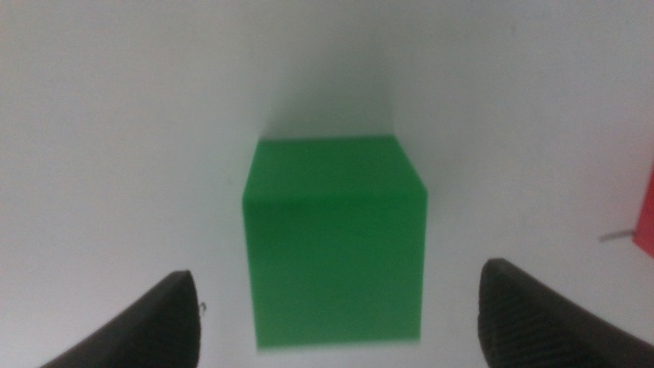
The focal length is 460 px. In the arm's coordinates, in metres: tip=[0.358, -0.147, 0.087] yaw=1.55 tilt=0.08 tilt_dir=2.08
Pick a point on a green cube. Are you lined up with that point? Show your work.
Green cube: at (336, 242)
Spot straight below the gripper: (344, 289)
Error right in the image ≈ -0.001 m
Error up in the image ≈ 0.014 m
Image right, in the arm's axes = (cos(yaw), sin(yaw)) = (cos(1.55), sin(1.55)) = (0.021, 1.000)
Image up, in the arm's axes = (-sin(yaw), cos(yaw)) = (-1.000, 0.021)
Move = error right × image right + error up × image up = -0.001 × (0.021, 1.000) + 0.014 × (-1.000, 0.021) = (-0.014, -0.001) m
Goal = tip + move = (0.358, -0.147) + (-0.014, -0.001) = (0.344, -0.148) m
Distance to move = √((-0.014)² + (-0.001)²) = 0.014 m
Lined up (within 0.02 m)? 0.014 < 0.02, so yes
